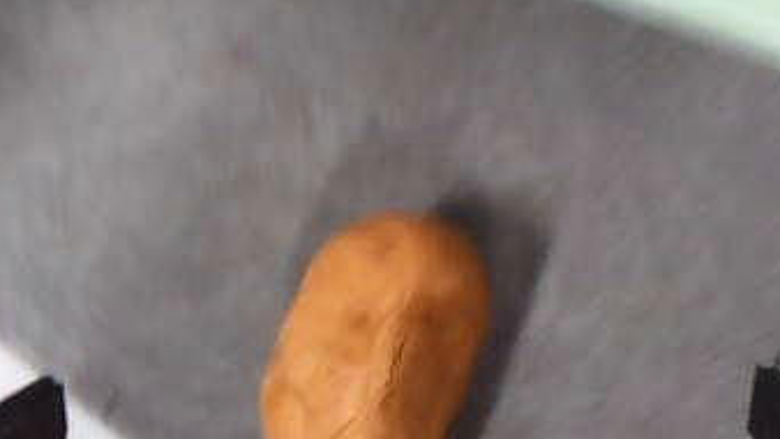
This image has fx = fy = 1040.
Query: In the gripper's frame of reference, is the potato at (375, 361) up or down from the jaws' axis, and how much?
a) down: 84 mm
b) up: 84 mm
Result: a
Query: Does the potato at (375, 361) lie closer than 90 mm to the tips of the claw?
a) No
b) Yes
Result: a
